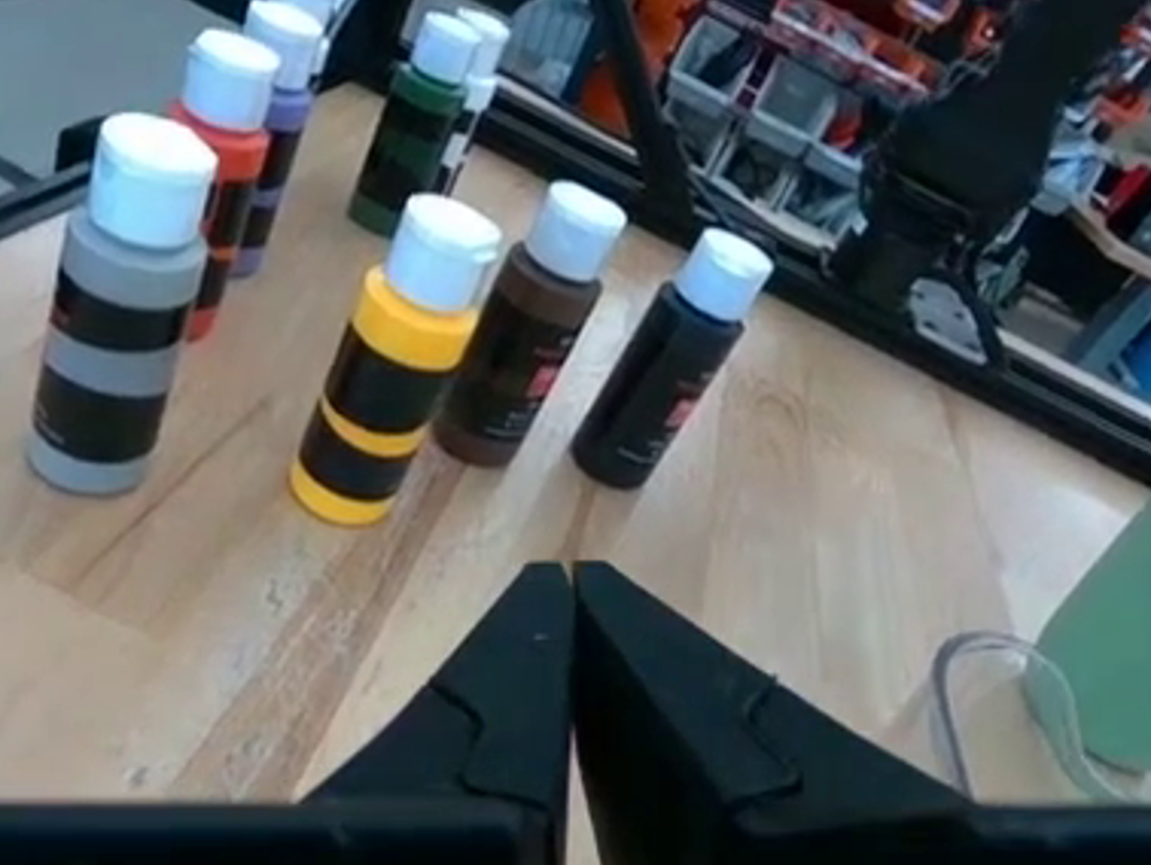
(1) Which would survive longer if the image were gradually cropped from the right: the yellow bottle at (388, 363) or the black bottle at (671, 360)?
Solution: the yellow bottle
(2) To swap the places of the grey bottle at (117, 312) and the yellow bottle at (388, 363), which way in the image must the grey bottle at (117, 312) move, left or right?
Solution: right
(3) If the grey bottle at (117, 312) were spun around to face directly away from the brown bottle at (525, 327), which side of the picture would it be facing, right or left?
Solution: left
